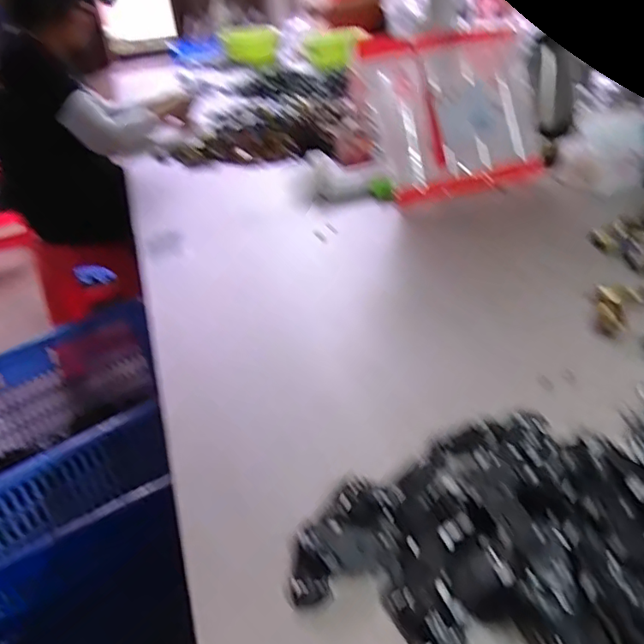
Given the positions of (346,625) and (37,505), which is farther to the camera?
(37,505)

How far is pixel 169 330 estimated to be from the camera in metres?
0.727

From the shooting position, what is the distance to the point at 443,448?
0.498 meters

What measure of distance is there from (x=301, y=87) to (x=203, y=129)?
516 millimetres

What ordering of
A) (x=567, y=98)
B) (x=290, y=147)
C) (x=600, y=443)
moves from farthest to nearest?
(x=290, y=147) → (x=567, y=98) → (x=600, y=443)

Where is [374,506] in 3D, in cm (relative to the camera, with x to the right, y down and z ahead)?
(4.0, 14.2, 43.0)

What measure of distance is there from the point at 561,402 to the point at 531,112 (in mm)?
665

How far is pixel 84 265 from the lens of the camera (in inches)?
78.42

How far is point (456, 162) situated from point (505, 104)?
0.147m

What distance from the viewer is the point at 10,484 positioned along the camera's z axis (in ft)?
3.266

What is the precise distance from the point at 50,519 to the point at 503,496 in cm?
96.2

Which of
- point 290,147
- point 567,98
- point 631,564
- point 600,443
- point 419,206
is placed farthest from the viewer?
point 290,147

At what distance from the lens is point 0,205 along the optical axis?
7.953ft

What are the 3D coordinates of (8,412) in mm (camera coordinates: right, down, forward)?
(-758, 219, 1359)

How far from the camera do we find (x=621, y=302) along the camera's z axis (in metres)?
0.682

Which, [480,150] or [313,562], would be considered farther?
[480,150]

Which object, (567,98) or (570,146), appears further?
(567,98)

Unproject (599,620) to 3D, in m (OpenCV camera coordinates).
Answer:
(0.165, 0.178, 0.334)

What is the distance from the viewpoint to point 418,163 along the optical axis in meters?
0.990

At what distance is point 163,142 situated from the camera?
1668 millimetres

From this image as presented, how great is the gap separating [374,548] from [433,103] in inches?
31.47

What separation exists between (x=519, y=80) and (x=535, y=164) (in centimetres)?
15.1

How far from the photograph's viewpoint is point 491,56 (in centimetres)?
99.2
